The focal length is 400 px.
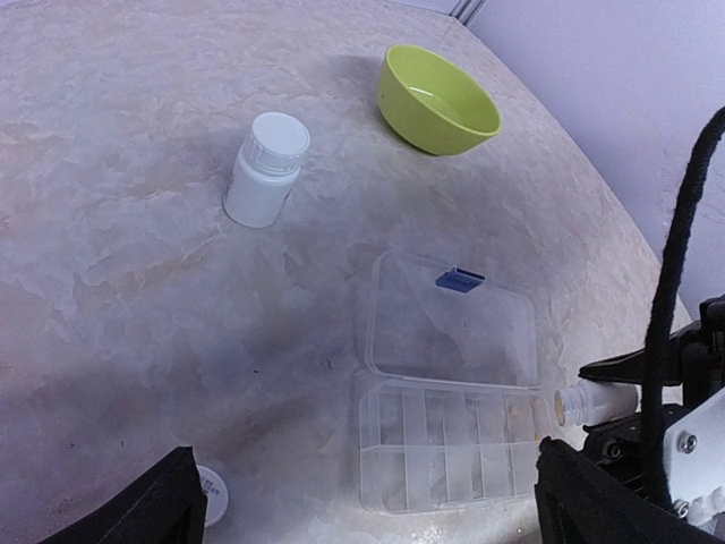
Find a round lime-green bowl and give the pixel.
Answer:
(438,100)

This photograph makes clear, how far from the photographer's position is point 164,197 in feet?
0.640

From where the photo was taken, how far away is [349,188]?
260mm

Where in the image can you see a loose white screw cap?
(210, 498)

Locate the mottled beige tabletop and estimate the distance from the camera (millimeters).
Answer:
(126,283), 165 millimeters

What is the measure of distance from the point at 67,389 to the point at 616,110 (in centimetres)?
75.3

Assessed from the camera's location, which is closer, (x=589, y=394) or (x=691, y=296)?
(x=589, y=394)

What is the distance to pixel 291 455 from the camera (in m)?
0.163

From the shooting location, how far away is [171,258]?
0.595 feet

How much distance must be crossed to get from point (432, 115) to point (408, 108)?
20 millimetres

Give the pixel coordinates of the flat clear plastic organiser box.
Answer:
[443, 436]

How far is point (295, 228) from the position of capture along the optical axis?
22.5 centimetres

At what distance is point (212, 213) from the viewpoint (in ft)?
0.670

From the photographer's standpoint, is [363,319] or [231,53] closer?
[363,319]

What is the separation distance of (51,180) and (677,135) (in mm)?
756

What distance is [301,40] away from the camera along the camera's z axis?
33.4 centimetres

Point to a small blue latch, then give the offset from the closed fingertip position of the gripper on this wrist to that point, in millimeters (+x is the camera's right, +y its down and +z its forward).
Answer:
[460, 279], offset (59, -47, 152)

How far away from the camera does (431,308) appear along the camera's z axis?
9.46 inches

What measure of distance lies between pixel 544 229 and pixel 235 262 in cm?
28.9

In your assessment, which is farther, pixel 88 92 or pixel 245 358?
pixel 88 92

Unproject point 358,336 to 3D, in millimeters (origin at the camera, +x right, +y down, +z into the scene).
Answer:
(-3, 33, 209)

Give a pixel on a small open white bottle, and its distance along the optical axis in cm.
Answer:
(594, 401), 19.2 cm

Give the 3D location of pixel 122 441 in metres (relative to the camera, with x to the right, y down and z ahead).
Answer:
(-0.098, 0.069, 0.133)
